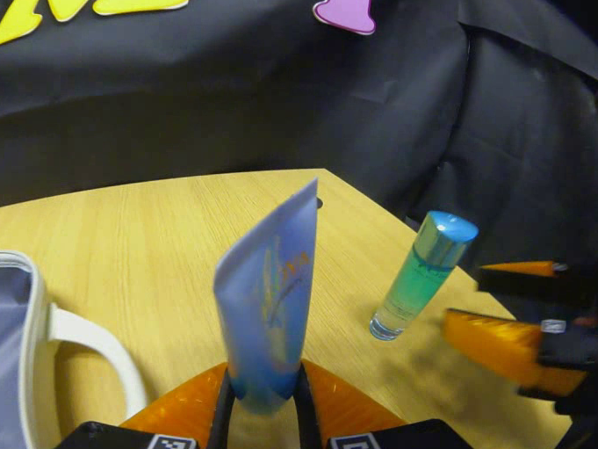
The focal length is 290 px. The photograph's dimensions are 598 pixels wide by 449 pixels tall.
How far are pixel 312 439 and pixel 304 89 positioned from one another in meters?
0.498

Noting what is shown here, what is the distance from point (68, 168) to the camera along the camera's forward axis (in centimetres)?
30.6

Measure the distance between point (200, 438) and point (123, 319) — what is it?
16.3 cm

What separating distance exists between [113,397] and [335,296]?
21.4cm

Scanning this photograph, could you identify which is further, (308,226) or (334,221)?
(334,221)

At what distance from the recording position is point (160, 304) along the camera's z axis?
8.04 inches

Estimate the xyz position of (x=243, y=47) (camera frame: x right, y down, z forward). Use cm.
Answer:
(-7.2, -30.4, 33.3)

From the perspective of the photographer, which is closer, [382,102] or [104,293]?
[104,293]

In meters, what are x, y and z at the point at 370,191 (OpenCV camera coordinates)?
(0.173, -0.093, 0.659)

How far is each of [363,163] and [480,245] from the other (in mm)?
472

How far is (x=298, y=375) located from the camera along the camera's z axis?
0.122 meters

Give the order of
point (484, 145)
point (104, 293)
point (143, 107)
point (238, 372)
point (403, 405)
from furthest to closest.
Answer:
point (484, 145)
point (143, 107)
point (104, 293)
point (403, 405)
point (238, 372)

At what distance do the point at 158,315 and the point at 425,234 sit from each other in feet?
0.703

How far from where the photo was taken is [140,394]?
0.116m

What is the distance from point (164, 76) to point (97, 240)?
26.7 centimetres

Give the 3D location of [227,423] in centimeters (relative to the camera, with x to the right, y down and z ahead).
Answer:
(-2.6, 8.7, 8.0)

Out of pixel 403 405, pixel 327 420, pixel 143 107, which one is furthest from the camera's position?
pixel 143 107

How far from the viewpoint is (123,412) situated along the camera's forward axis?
117mm

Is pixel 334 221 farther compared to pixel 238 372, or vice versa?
pixel 334 221

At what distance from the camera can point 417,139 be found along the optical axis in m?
0.572

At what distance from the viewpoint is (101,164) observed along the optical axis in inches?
13.28

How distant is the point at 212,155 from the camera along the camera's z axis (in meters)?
0.430

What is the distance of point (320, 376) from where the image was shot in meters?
0.117
